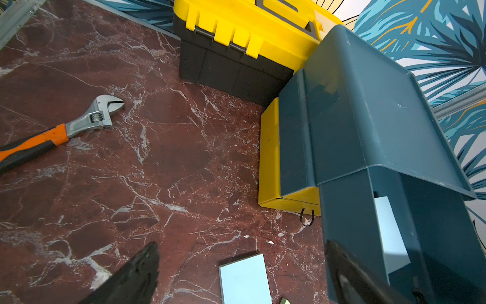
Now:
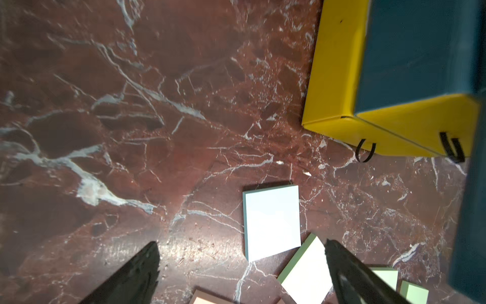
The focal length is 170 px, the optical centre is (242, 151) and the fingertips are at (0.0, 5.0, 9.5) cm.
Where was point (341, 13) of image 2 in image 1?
[268, 136]
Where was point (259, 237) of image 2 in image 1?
out of view
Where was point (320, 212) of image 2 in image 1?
[287, 276]
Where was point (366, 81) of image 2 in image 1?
[283, 176]
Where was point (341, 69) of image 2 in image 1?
[272, 168]
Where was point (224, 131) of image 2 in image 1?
[202, 218]
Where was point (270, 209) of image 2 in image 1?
[242, 278]
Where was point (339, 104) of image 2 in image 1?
[274, 190]
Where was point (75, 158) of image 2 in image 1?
[94, 256]
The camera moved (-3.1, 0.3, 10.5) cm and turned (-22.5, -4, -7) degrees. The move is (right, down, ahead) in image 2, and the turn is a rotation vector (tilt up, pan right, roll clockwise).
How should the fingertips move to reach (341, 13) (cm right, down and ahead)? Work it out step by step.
In image 1: (268, 136)
Lens distortion: small, but non-square pixels can throw off triangulation
Depth by eye ≈ 20.8 cm
Right of the camera ≈ 12.1 cm
Down from the camera ≈ -15.8 cm
From the fingertips = (right, down, depth) - fingertips = (12.1, -15.8, 20.8) - (0.0, 5.0, 9.5) = (12.1, -20.8, 11.3) cm
Would the fingertips close on that exact spot? no
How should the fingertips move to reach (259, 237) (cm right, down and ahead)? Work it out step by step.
In image 1: out of view, so can't triangulate
Depth by eye ≈ 21.0 cm
Right of the camera ≈ 2.2 cm
Down from the camera ≈ 9.9 cm
From the fingertips = (right, down, depth) - fingertips = (2.2, 9.9, 21.0) - (0.0, 5.0, 9.5) = (2.2, 4.9, 11.5) cm
Would the fingertips close on that exact spot? no
